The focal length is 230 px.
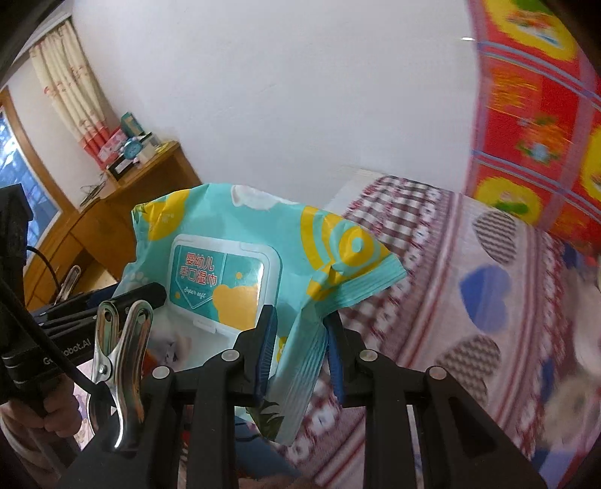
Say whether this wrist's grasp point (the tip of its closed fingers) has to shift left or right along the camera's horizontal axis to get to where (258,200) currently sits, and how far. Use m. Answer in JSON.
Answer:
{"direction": "left", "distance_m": 0.025}

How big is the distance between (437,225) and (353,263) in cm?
22.6

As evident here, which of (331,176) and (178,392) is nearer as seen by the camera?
(178,392)

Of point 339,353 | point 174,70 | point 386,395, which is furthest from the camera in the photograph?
point 174,70

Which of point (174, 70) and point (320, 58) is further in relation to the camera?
point (174, 70)

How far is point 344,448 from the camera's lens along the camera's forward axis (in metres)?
0.147

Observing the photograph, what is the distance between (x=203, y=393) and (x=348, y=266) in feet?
0.255

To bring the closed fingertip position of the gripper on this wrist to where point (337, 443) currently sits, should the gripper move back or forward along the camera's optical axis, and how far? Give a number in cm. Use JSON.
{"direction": "forward", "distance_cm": 2.3}

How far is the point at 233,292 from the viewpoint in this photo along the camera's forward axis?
5.02 inches

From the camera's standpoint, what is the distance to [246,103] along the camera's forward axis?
0.429 m

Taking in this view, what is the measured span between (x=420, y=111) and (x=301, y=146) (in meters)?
0.263

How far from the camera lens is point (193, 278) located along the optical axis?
5.40 inches

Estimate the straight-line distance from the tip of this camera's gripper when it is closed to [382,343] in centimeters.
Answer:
11.8

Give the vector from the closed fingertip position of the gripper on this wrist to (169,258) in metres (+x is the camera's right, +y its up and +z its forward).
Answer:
(-0.095, 0.032, 0.017)

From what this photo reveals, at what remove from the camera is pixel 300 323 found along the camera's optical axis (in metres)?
0.098

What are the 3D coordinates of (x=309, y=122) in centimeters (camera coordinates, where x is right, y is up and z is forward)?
(1.5, 23.8, 37.9)

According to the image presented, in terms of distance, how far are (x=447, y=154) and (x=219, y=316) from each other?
13.14 inches

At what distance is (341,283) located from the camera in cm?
10.5

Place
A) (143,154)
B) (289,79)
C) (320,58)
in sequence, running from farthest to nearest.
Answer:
(143,154) > (289,79) > (320,58)

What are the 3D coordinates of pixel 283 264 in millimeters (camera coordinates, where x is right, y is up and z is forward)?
(-9, -7, 120)

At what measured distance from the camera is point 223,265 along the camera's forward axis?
13.0 centimetres

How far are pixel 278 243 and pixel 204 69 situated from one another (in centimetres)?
56.6

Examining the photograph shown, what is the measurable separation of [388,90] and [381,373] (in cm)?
32.6

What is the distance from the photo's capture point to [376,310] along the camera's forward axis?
0.225 m

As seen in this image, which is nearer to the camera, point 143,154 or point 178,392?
point 178,392

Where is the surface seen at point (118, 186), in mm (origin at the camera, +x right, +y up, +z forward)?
(-905, 321, 847)

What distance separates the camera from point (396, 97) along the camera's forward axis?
0.801 feet
